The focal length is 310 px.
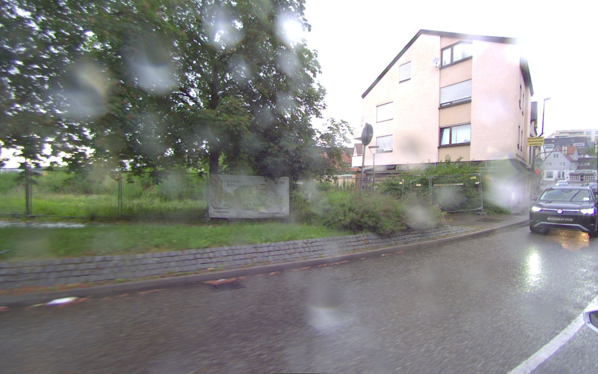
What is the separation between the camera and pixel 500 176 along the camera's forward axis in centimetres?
1855

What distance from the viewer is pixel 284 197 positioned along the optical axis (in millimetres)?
13253

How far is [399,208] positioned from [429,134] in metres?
16.5

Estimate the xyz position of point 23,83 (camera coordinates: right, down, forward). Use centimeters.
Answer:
(-527, -192, 581)

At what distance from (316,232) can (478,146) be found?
16.7 m

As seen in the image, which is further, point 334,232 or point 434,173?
point 434,173

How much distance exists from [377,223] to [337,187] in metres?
18.6

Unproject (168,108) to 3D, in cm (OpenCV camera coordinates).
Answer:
(-496, -291, 1148)

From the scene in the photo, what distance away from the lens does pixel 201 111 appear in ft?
32.6

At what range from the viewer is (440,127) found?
22418 millimetres

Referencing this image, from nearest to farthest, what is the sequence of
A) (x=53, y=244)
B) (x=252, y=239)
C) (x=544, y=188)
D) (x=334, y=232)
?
(x=53, y=244) < (x=252, y=239) < (x=334, y=232) < (x=544, y=188)

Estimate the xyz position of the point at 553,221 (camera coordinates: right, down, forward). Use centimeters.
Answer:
(889, 109, 1081)

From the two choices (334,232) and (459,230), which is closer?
(334,232)

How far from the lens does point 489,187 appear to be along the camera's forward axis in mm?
16960

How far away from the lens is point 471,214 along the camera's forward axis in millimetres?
14948

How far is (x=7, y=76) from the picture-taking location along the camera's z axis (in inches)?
224

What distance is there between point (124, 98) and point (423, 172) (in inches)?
600

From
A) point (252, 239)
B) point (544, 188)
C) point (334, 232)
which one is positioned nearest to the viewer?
point (252, 239)

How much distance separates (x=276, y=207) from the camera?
13214 millimetres

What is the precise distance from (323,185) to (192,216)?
15120 mm

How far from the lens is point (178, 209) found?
48.9 ft

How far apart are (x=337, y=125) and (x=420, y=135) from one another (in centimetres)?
945

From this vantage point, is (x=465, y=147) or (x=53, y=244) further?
(x=465, y=147)
